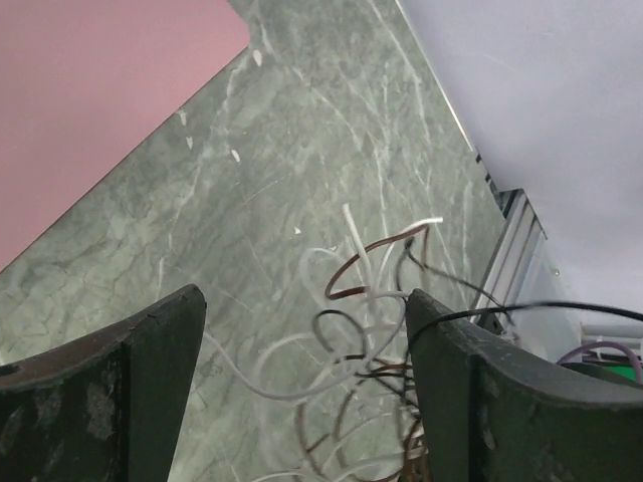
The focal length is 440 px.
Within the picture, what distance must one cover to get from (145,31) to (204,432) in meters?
0.231

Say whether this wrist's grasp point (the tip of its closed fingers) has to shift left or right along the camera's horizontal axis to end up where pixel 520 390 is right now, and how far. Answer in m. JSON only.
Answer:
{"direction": "right", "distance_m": 0.036}

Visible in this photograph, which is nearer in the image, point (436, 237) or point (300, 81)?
point (300, 81)

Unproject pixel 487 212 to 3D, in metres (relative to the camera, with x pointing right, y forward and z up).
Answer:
(0.194, 0.506, 0.033)

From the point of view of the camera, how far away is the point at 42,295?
0.658ft

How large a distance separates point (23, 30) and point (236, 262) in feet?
0.523

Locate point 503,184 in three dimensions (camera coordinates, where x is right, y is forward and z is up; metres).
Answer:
(0.244, 0.578, 0.076)

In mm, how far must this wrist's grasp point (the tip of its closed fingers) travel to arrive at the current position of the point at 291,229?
158

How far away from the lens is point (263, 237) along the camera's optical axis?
288 millimetres

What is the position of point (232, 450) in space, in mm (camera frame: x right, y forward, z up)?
(-53, 258, -126)

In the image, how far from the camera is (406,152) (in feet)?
1.338

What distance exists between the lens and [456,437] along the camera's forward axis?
9.1 centimetres

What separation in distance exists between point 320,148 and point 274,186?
0.187 ft

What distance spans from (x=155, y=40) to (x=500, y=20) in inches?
14.09

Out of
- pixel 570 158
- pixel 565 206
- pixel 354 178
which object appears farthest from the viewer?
pixel 565 206

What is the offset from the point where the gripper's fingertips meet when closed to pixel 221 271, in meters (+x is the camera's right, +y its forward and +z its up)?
(-0.055, 0.116, 0.000)

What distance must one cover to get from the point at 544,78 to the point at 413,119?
0.166 metres

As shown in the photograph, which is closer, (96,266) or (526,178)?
(96,266)

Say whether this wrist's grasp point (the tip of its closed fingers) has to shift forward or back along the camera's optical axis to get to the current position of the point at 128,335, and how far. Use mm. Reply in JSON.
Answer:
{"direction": "back", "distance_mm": 54}

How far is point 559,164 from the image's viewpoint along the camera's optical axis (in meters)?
0.522

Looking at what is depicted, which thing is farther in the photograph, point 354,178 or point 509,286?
point 509,286

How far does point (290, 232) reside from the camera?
0.999ft

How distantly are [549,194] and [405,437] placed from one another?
371 millimetres

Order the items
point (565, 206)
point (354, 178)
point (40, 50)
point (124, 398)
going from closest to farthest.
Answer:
1. point (124, 398)
2. point (40, 50)
3. point (354, 178)
4. point (565, 206)

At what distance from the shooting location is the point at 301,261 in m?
0.308

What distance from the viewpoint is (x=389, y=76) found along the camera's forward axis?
1.319 ft

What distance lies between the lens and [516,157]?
54.3 centimetres
